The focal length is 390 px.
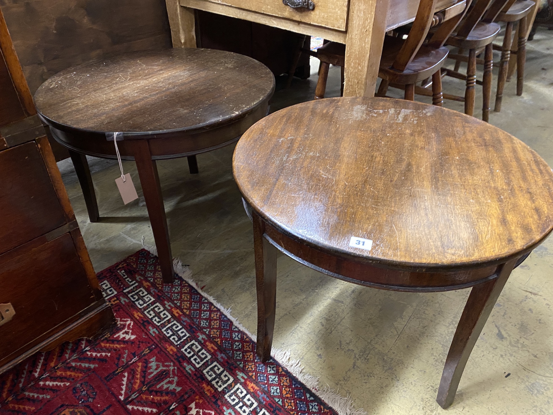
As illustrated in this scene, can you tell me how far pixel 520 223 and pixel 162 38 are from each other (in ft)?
6.56

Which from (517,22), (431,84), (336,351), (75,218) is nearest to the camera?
(75,218)

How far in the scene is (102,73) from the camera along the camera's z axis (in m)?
1.43

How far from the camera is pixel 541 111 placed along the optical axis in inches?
108

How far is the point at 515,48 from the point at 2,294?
12.2 ft

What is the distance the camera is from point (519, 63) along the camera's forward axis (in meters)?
2.84

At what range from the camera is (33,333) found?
1.12 meters

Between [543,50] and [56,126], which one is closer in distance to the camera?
[56,126]

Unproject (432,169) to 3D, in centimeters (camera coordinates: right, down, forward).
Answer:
(36, -9, 91)

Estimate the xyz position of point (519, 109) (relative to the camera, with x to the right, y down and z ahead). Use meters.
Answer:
(1.74, -0.70, 2.79)

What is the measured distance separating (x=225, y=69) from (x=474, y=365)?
1.33m

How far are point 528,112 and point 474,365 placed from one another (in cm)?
223

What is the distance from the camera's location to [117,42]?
197 centimetres

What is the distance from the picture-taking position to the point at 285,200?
0.82 meters

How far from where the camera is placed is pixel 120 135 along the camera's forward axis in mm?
1073

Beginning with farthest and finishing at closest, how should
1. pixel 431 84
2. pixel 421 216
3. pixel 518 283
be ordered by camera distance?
pixel 431 84
pixel 518 283
pixel 421 216

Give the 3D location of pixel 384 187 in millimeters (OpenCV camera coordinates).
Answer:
(236, -44, 855)

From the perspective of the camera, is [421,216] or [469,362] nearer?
[421,216]

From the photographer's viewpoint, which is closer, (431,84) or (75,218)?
(75,218)

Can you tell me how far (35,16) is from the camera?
166 centimetres

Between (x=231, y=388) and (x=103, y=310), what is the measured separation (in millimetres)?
481

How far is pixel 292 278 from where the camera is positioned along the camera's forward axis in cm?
153

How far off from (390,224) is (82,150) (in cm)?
93
